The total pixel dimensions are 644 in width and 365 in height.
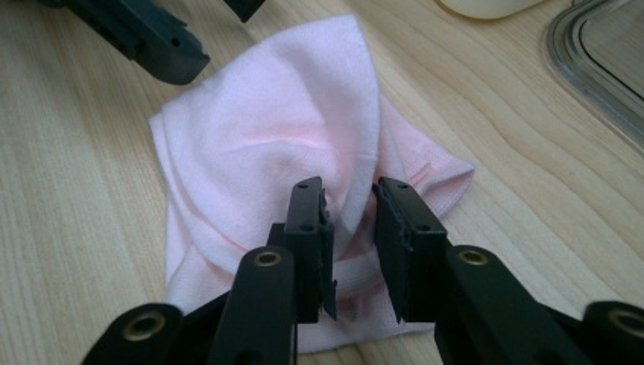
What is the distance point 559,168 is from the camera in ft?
0.425

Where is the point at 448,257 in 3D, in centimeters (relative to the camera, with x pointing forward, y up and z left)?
(6.2, -1.4, -2.4)

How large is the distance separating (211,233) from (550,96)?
0.150 meters

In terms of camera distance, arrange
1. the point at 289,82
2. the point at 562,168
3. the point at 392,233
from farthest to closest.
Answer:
1. the point at 562,168
2. the point at 289,82
3. the point at 392,233

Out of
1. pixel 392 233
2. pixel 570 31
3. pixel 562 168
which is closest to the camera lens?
pixel 392 233

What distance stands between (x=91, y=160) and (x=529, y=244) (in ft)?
0.549

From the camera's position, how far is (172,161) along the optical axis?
0.103 meters

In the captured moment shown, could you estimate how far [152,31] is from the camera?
0.108m

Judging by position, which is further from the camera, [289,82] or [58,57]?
[58,57]

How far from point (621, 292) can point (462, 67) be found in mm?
104

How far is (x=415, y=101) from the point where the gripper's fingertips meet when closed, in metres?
0.060

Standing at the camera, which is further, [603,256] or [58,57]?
[58,57]

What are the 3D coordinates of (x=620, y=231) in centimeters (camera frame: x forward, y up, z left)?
(11.9, -1.8, -10.9)

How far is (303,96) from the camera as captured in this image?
0.342 ft

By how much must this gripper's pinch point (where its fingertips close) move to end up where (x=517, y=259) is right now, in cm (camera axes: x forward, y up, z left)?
(0.3, -2.0, -6.0)

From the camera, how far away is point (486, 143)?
0.134m

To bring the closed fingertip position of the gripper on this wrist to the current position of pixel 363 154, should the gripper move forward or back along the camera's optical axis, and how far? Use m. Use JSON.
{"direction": "back", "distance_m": 0.023}

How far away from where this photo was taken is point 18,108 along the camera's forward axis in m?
0.138

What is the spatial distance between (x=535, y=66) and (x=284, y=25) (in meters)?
0.118

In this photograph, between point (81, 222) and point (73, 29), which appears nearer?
point (81, 222)

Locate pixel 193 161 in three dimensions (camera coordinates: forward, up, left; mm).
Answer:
(100, 6, 39)

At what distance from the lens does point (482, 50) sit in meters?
0.154

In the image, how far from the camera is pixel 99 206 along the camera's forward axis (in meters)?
0.121

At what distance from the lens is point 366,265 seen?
91 mm

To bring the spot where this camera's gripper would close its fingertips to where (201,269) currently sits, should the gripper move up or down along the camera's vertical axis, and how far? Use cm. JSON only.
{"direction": "down", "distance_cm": 1.8}

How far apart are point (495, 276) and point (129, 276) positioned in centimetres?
11.0

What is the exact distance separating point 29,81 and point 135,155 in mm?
66
